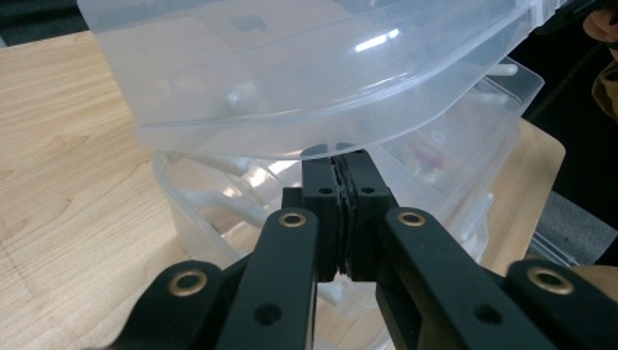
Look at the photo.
**How far is the spot at pixel x=89, y=271 from me, looking through this camera (m)? No need to be exact. Tell me briefly.**
The spot at pixel x=89, y=271 has a depth from the camera of 0.25 m.

**Depth of the spot at pixel x=232, y=276 from the viewer (m)? No need to be exact. Tell me briefly.**
The spot at pixel x=232, y=276 sits 0.07 m from the camera.

**What distance is the spot at pixel x=73, y=220 from the camera at (m)? No need to be exact. Tell me briefly.**
The spot at pixel x=73, y=220 has a depth from the camera of 0.27 m.

**camera to the spot at pixel x=349, y=120 distance pls
Answer in m. No need to be exact. Tell me briefly.**
The spot at pixel x=349, y=120 lies at roughly 0.10 m from the camera.

**How far into the scene is the spot at pixel x=351, y=115, counting from the camera (m)? No need to be exact. Tell me briefly.**
Measured from the camera, the spot at pixel x=351, y=115 is 0.10 m away.

